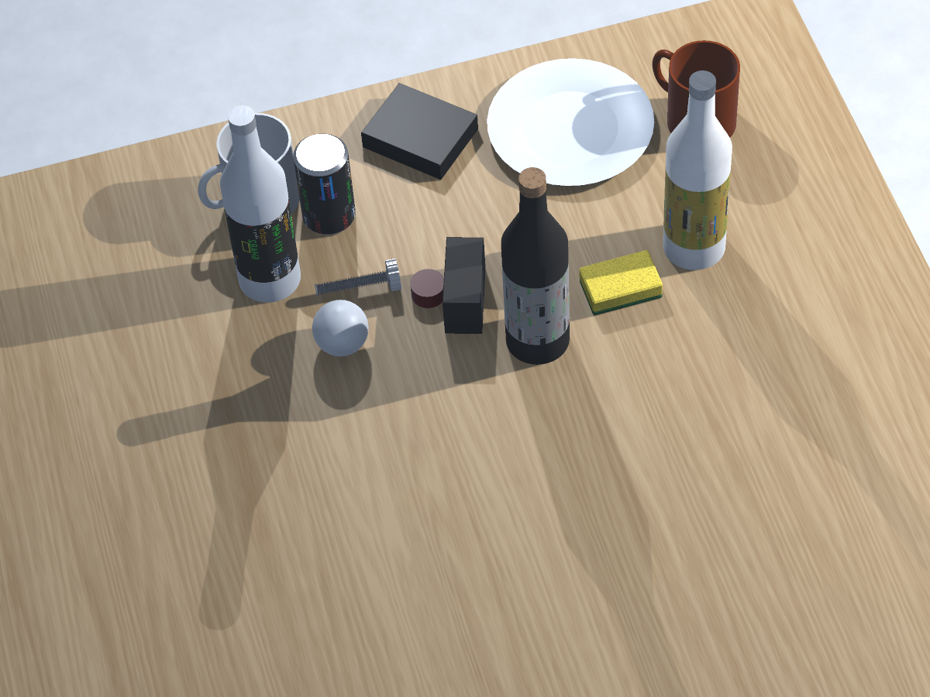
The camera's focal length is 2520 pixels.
Q: Quick one: depth of point (517,37)?
A: 4.16 meters, roughly.
Q: Distance of the box at pixel (419,131) from the lens?
A: Looks like 3.15 meters.
Q: depth of the bottle at pixel (258,214)
A: About 2.90 meters.
Q: How far back from the lens is the ball at pixel (340,327)?
A: Approximately 2.94 meters.
